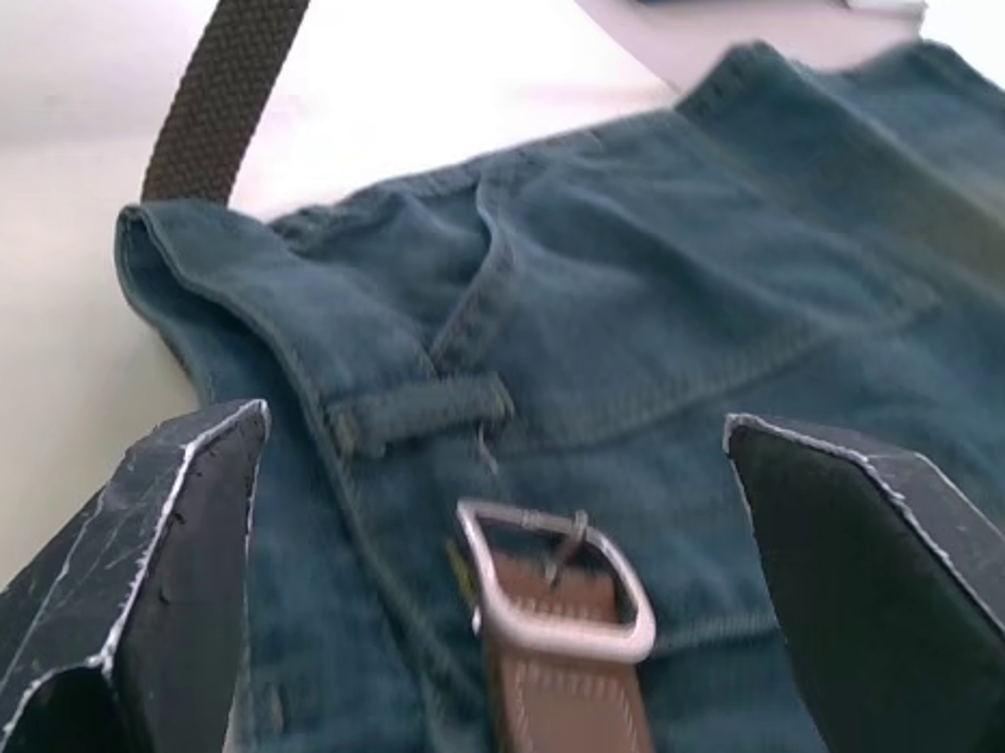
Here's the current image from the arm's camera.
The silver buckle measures 36 millimetres across.
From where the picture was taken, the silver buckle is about 170 millimetres away.
